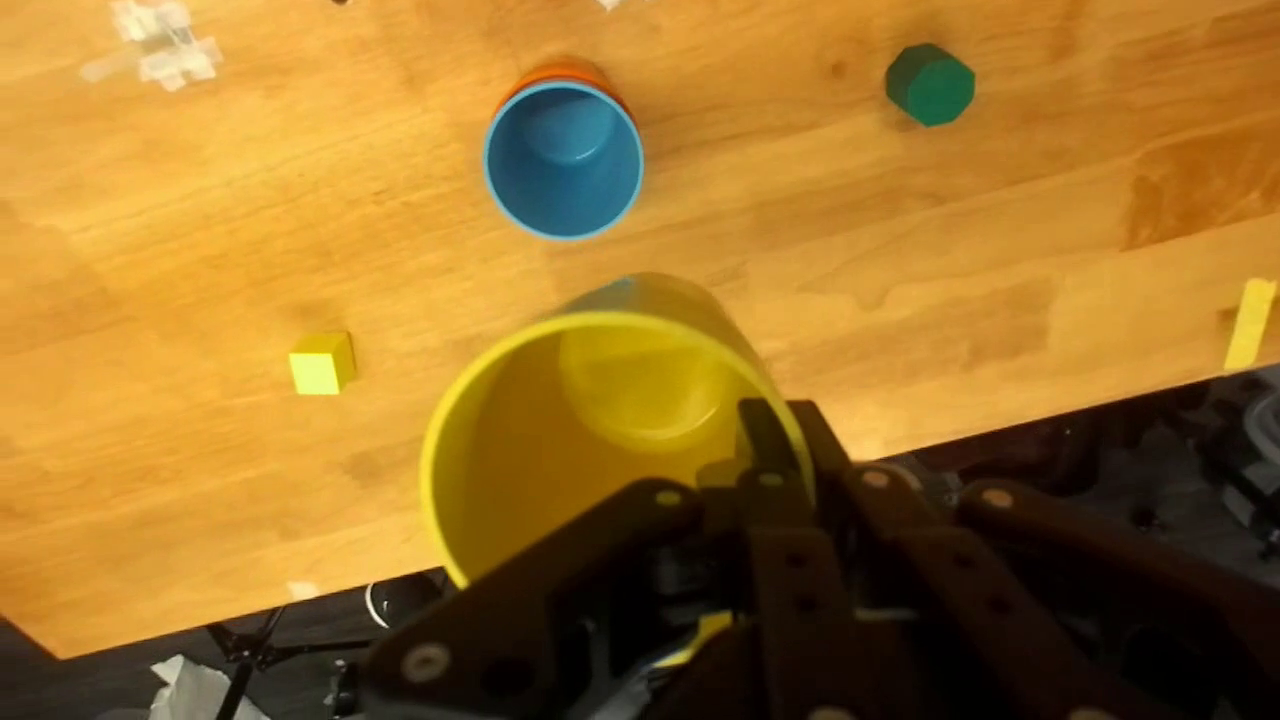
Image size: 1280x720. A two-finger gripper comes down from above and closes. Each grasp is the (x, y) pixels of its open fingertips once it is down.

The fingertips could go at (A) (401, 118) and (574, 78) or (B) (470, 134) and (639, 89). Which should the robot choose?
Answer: B

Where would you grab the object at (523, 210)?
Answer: [[490, 99], [642, 111]]

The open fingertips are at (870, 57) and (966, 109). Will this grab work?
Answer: Yes

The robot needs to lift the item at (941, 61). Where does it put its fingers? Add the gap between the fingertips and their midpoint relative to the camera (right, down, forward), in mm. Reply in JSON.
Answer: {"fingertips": [[890, 123], [956, 34]], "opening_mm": 58, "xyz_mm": [168, -169, 438]}

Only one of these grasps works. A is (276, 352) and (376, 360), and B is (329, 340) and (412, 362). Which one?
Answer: A

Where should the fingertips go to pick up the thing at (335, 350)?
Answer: [[286, 354], [365, 356]]

